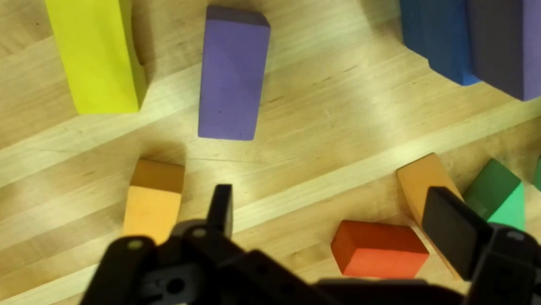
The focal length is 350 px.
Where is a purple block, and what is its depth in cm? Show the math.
Location: (238, 29)
Edges: (227, 139), (239, 11)
Apparent size = sqrt((239 - 227)**2 + (139 - 11)**2) = 129 px
Real size ~ 8.0 cm
Depth = focal length * real size / apparent size = 350 * 8.0 / 129 = 21.7 cm
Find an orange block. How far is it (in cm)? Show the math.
Location: (380, 251)
Edges: (331, 246), (428, 255)
Apparent size = sqrt((428 - 331)**2 + (255 - 246)**2) = 97 px
Real size ~ 8.8 cm
Depth = focal length * real size / apparent size = 350 * 8.8 / 97 = 31.8 cm
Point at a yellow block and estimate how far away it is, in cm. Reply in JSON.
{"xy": [89, 10], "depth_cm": 18.2}
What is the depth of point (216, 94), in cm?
21.7
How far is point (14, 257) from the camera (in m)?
0.313
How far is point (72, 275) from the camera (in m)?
0.333
